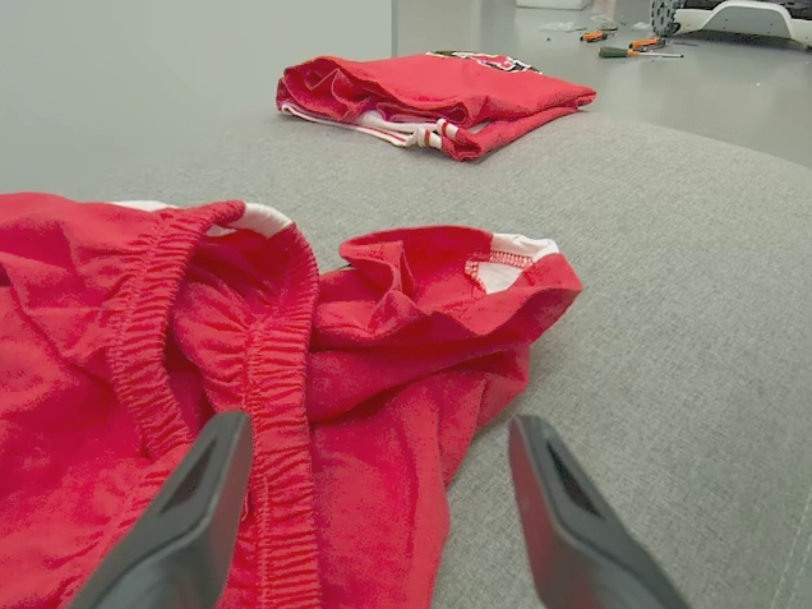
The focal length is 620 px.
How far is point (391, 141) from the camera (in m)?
0.435
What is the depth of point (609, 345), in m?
0.267
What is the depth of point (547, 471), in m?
0.089
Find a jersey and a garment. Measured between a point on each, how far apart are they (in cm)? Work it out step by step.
Jersey: at (437, 95), depth ~ 43.3 cm
Garment: at (79, 383), depth ~ 17.5 cm
Offset across the image ~ 24.6 cm
Depth offset = 43.3 - 17.5 = 25.8 cm
Distance = sqrt(offset across the image**2 + depth offset**2) = sqrt(24.6**2 + 25.8**2) = 35.6 cm
